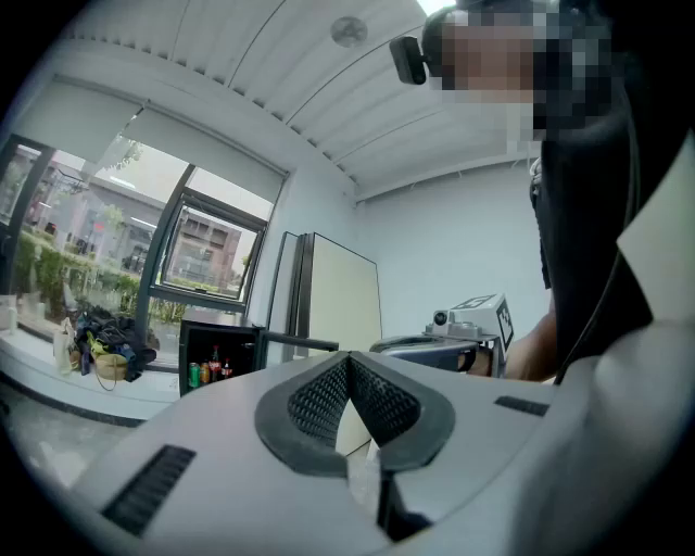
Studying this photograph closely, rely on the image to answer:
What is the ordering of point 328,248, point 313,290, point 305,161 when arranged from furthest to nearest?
point 305,161 > point 328,248 > point 313,290

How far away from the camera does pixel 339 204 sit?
6.591 ft

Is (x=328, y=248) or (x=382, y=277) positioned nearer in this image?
(x=328, y=248)

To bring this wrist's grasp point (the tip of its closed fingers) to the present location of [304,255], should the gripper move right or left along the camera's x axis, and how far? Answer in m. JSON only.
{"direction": "left", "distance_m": 0.362}

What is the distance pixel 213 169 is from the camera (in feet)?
3.568

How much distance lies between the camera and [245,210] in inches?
55.92

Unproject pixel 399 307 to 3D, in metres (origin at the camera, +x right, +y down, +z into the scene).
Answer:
(0.498, 0.334, 1.560)

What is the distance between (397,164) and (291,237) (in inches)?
58.26

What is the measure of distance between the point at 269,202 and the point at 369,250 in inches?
49.28

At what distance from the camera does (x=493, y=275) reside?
1.083m

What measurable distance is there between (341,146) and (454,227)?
1484 millimetres

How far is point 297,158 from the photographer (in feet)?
4.968

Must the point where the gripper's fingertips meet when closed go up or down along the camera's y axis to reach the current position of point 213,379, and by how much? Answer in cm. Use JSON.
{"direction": "down", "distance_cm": 52.9}

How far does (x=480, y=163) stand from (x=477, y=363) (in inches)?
76.24

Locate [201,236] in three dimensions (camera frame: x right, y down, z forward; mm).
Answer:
(-1328, -344, 1168)

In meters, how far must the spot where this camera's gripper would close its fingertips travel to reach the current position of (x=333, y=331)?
1.131

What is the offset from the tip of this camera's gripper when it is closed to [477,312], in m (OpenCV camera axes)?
(0.136, -0.011, 0.044)

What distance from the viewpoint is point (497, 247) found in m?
1.095

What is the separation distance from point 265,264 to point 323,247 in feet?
1.767

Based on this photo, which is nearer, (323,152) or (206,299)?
(206,299)

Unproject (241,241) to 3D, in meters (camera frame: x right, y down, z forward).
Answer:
(-1.071, -0.327, 1.458)

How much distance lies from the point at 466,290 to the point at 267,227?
1956mm

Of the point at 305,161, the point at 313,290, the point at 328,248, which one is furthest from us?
the point at 305,161

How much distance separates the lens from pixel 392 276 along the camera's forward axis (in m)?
1.691

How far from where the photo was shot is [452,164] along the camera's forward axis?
142.2 cm

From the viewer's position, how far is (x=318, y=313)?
43.96 inches

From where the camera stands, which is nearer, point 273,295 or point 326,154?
point 273,295
